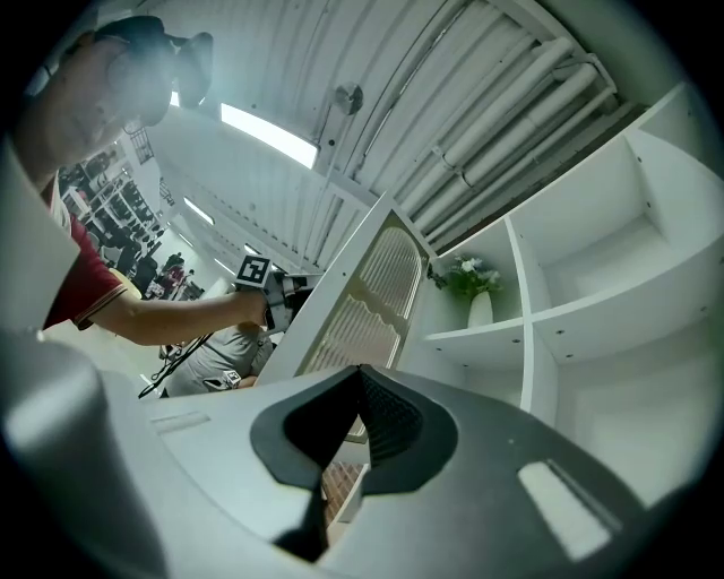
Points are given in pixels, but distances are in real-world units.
Q: Compute the norm of the vector from the point at x=252, y=249 to the point at x=450, y=346. A rough figure will do.
A: 3.6 m
Q: Compare the depth of the point at x=361, y=156 and the point at x=450, y=346. Which is farther?
A: the point at x=361, y=156
Q: i need the depth for the point at x=398, y=179
A rough figure will do.
A: 1.3 m
Q: Range to the point at x=252, y=249? A rough figure will do.
A: 3.0 m
Q: Check whether the distance from the camera to the point at x=376, y=162 is below 2 m.
A: yes
Q: The point at x=272, y=190 is further than the point at x=389, y=162 by how much? A rough figure will do.
A: 0.7 m
Q: distance the point at x=272, y=190 and the point at x=361, y=156
A rough figure will do.
A: 1.4 m
